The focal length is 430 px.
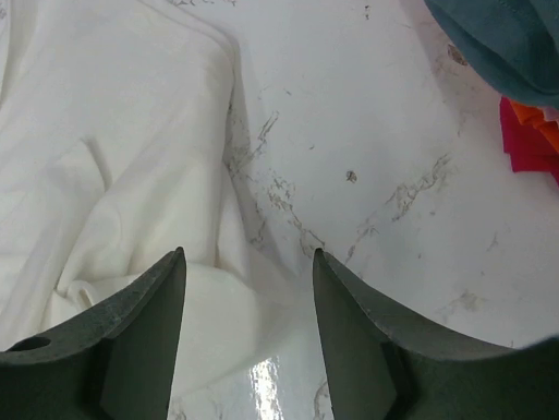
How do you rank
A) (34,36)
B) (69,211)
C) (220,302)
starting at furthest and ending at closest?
(34,36), (69,211), (220,302)

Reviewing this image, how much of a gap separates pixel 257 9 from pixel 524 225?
0.19 metres

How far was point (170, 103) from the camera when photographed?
262mm

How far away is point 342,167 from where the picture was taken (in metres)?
0.22

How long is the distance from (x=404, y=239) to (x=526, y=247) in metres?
0.05

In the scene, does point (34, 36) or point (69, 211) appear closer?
point (69, 211)

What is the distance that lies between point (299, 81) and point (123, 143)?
11.7 centimetres

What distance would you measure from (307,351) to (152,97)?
0.591 feet

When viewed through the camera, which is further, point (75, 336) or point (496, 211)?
point (496, 211)

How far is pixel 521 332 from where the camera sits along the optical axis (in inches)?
7.18

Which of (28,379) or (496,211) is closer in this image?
(28,379)

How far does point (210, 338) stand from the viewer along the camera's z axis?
0.21 metres

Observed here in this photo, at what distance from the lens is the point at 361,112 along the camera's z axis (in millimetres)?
225

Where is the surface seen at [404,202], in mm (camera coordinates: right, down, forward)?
(60, -4, 208)

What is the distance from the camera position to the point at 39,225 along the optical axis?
271 millimetres

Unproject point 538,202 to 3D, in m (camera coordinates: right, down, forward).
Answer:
(0.113, -0.003, 0.191)

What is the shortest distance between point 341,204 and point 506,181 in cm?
7.4

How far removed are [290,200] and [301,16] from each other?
111mm

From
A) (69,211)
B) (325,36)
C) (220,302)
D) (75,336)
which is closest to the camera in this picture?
(75,336)

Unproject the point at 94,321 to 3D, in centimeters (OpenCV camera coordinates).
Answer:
(-3.8, 2.3, 8.6)

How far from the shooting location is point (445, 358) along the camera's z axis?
0.06m

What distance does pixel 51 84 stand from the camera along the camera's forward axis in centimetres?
29.8

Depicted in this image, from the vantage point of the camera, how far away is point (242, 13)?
0.860ft
